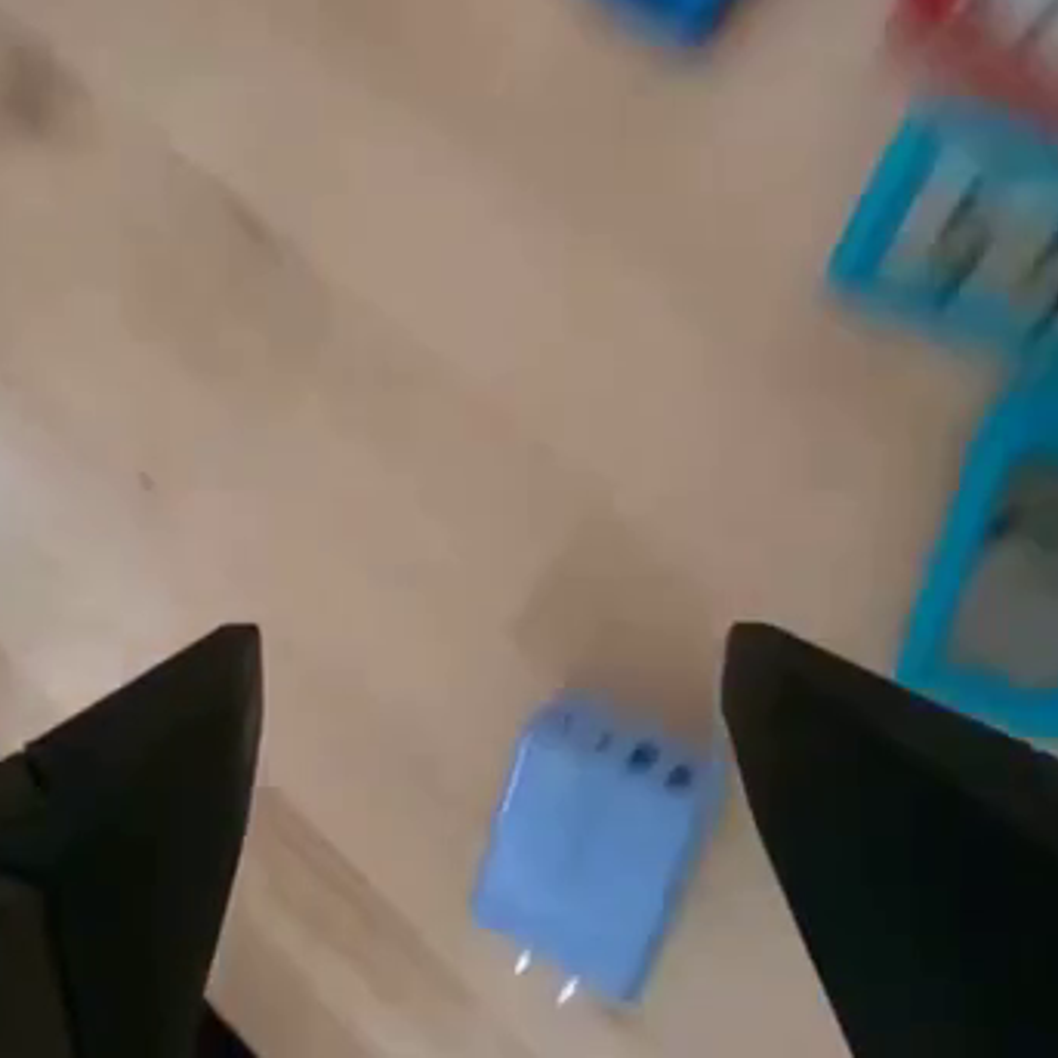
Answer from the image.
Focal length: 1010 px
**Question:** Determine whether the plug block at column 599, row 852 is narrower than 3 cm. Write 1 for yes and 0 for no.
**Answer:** 0

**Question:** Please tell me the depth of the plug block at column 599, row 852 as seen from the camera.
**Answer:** around 22.3 cm

